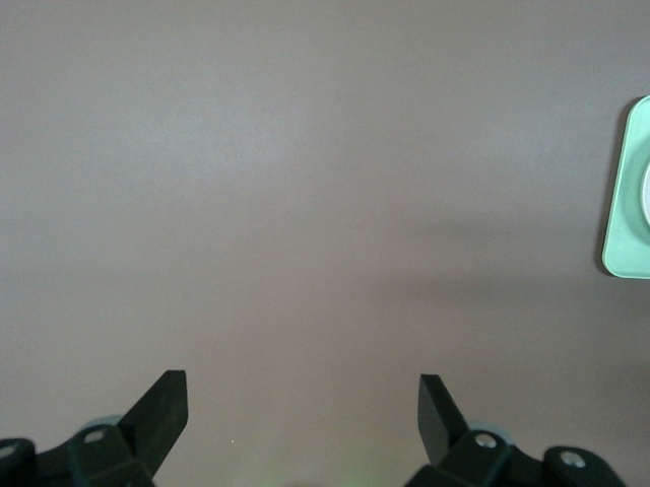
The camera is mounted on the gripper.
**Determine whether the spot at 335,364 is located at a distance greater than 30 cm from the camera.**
yes

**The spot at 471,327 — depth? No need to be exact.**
63 cm

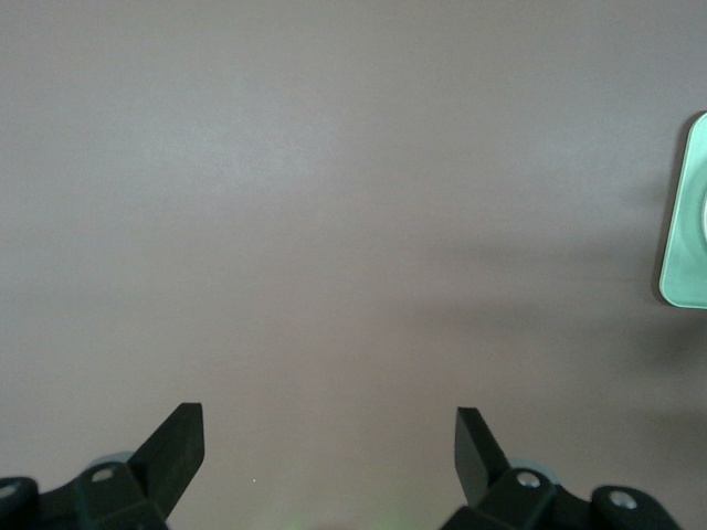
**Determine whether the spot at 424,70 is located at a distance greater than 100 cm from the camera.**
no

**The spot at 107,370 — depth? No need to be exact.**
65 cm

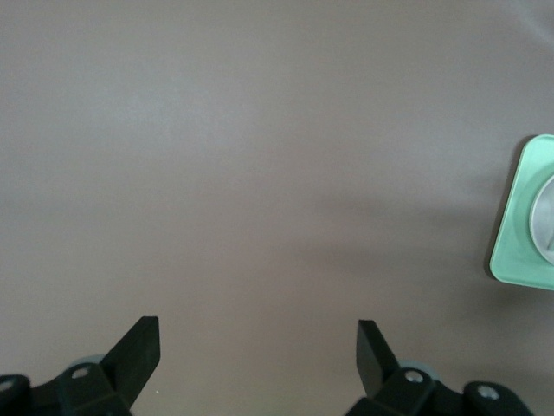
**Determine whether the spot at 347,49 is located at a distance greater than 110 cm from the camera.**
no

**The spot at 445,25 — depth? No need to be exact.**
54 cm

